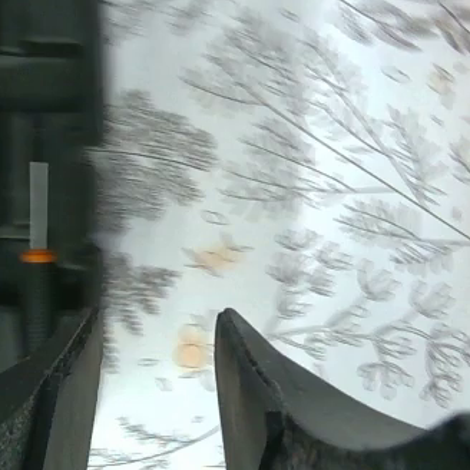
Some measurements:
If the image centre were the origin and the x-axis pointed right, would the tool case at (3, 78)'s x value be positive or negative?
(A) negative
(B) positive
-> (A) negative
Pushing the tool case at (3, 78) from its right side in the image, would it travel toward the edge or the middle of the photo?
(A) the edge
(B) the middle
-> (A) the edge
